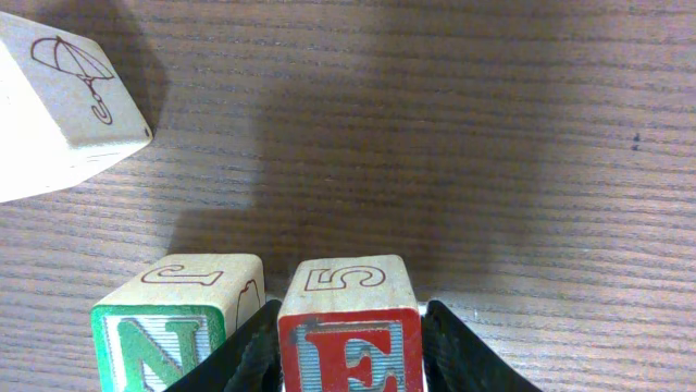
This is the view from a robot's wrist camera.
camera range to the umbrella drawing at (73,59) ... 0.079 metres
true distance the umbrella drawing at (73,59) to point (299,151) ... 0.055 metres
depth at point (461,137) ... 0.094 metres
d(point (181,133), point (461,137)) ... 0.076 metres
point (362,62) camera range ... 0.091 metres
